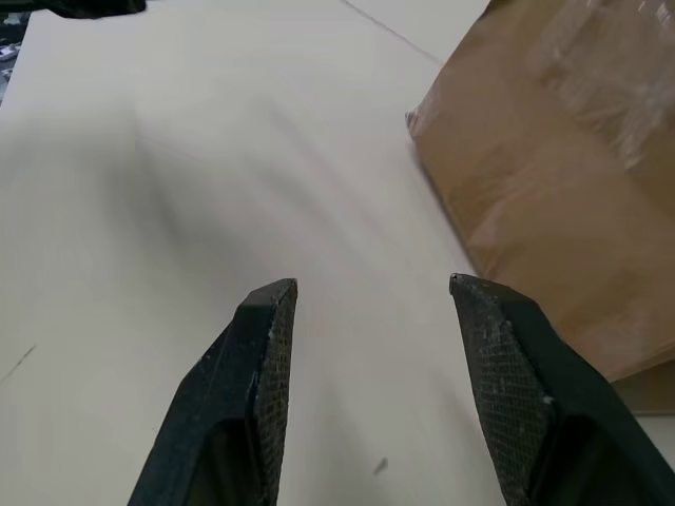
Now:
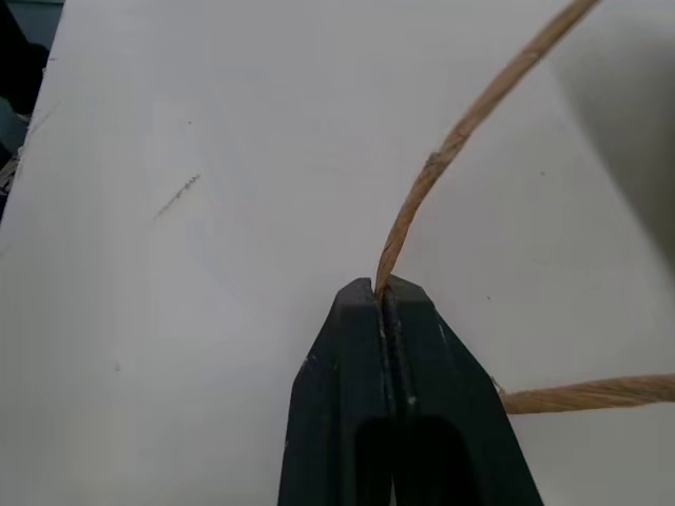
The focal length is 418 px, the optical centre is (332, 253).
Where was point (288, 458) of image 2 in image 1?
on the gripper
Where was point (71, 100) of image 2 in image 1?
out of view
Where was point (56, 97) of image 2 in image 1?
out of view
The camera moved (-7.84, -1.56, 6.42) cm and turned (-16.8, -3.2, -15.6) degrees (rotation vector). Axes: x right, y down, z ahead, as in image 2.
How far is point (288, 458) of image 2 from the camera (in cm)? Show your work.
Same point in image 1: it moves with the camera, so can't triangulate
Estimated depth: about 5.9 cm
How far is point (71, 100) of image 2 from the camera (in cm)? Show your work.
Same point in image 1: out of view, so can't triangulate
Estimated depth: about 12.8 cm
